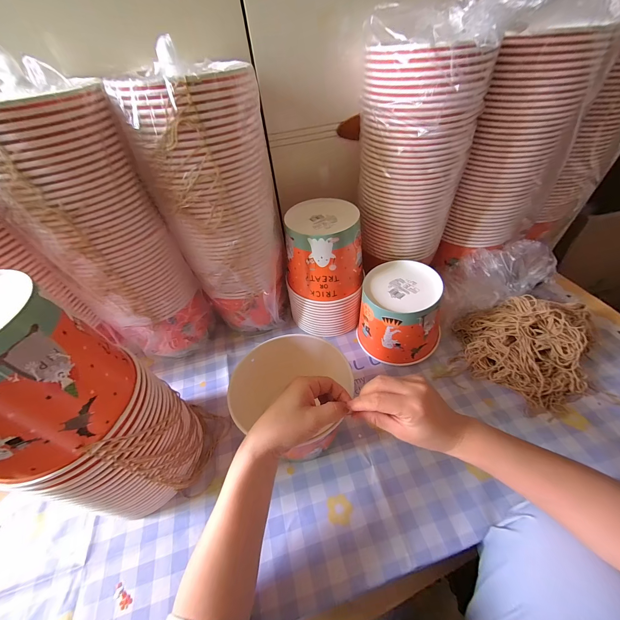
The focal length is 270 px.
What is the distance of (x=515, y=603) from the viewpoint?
271 mm

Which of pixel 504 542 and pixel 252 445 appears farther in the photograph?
pixel 504 542

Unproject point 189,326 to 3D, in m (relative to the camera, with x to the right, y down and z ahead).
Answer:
(-0.238, 0.033, 0.526)

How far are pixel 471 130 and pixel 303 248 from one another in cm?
28.7

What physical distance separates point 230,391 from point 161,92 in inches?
13.48

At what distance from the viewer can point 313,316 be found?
0.55 m

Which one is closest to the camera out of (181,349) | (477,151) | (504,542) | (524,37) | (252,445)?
(252,445)

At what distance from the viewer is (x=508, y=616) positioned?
273 mm

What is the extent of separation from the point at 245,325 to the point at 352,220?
0.29 metres

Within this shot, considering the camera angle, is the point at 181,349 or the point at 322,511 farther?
the point at 181,349

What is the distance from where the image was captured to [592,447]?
39.9 centimetres

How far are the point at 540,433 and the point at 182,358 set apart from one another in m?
0.66

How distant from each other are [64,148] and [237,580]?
1.572 ft

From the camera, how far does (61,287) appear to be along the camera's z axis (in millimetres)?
402

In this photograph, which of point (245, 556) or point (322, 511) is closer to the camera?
point (245, 556)

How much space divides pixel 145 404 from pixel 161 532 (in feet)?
0.66

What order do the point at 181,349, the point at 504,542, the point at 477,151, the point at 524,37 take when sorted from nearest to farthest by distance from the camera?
the point at 504,542 < the point at 524,37 < the point at 477,151 < the point at 181,349

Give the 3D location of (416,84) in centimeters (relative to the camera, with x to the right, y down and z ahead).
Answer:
(13.2, -27.8, 32.6)

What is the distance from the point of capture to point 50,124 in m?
0.27

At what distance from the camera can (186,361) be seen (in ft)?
1.85

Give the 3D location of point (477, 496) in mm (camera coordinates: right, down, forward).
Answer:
(231, 258, 366)

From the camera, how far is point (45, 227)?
0.31 m

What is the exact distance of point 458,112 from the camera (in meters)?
0.34
